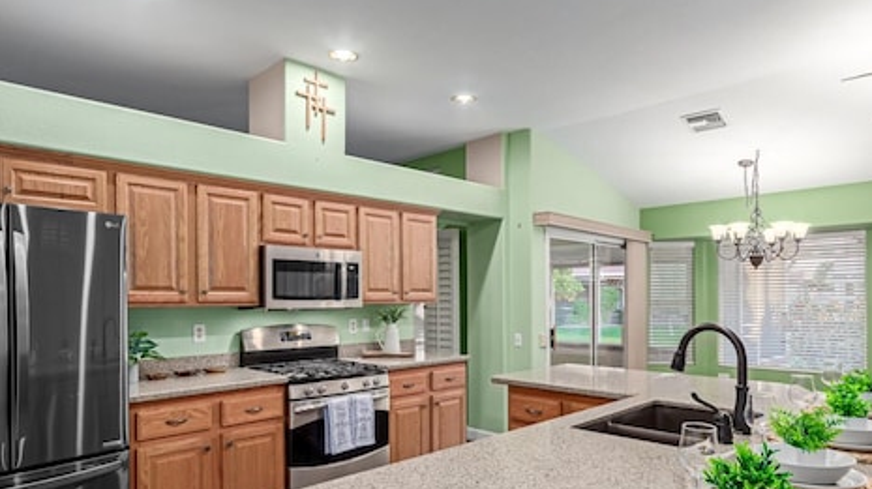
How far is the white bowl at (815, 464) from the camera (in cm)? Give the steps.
Opposite edges: (775, 456), (856, 464)
Physical size ≈ 19.6 cm
Size in pixels = √((856 - 775)² + (464 - 456)²) = 81 px
Focal length ≈ 560 px
Distance from the camera = focal length × physical size / size in pixels = 560 × 19.6 / 81 = 135.5 cm
